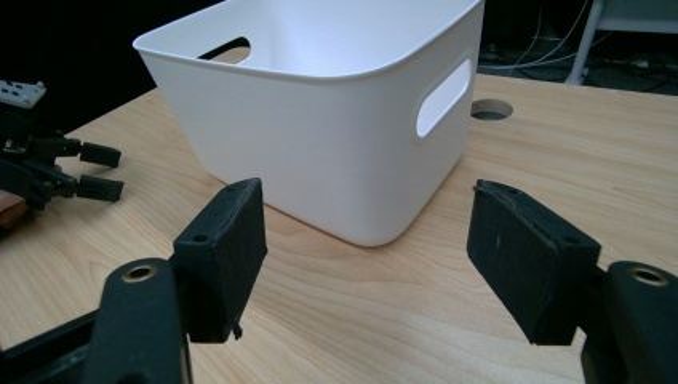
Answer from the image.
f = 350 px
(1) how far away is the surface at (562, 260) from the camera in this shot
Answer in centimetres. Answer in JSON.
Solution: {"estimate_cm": 6.6}
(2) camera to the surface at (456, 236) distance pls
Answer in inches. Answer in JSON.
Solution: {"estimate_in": 10.7}
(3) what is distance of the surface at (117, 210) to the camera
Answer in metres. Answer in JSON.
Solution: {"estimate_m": 0.371}
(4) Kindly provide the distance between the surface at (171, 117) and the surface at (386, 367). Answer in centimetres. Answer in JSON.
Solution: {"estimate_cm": 47.3}
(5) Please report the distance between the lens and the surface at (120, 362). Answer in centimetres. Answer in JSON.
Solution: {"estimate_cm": 4.7}
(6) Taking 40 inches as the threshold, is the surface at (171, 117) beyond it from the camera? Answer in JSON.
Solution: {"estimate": false}
